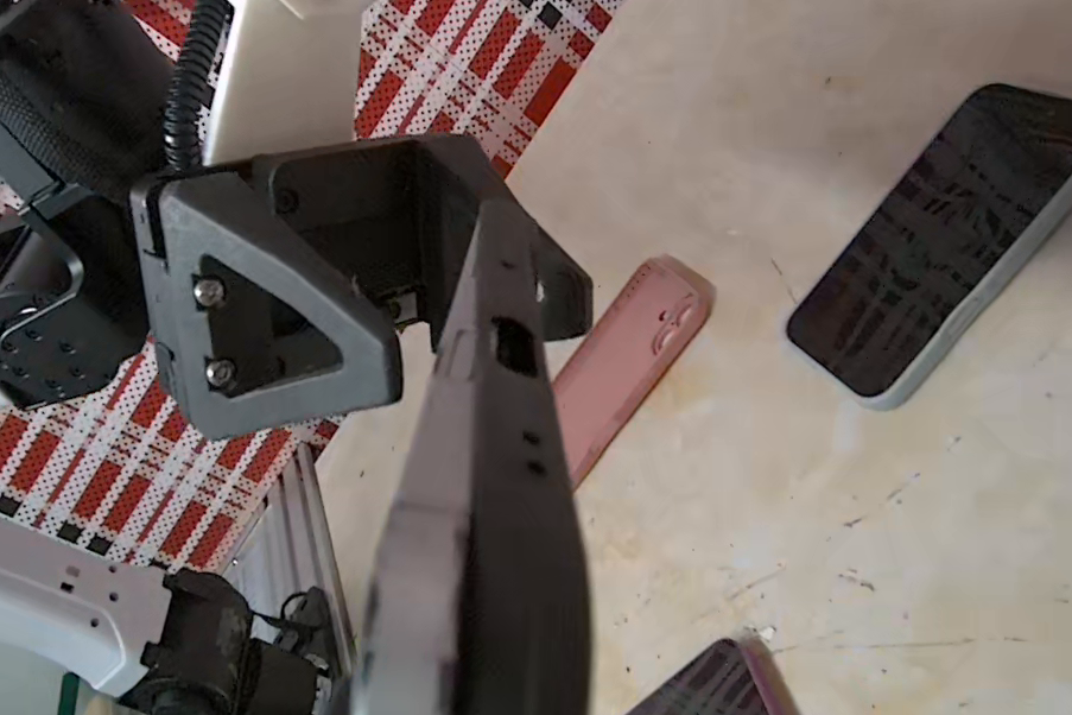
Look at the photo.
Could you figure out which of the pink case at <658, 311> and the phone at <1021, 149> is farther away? pink case
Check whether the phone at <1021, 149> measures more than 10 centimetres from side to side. No
